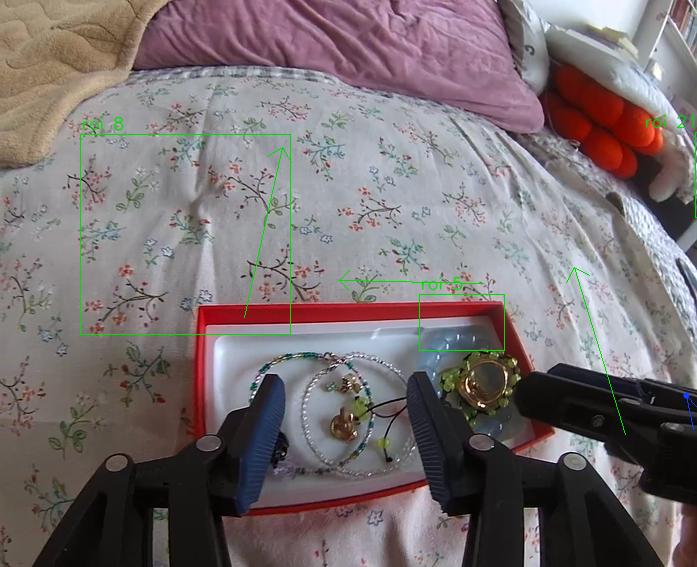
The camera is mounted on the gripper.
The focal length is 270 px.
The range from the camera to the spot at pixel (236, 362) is 142 mm.
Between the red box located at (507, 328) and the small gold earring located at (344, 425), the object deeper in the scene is the red box.
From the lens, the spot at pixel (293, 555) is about 122 mm away.
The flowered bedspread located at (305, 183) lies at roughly 269 mm from the camera.
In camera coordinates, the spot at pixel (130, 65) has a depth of 313 mm.
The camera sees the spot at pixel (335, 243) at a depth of 250 mm.
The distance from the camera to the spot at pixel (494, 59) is 475 mm.
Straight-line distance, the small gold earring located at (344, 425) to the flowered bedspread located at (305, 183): 206 mm.
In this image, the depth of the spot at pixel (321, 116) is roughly 303 mm.
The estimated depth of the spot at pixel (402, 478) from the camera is 130 mm.
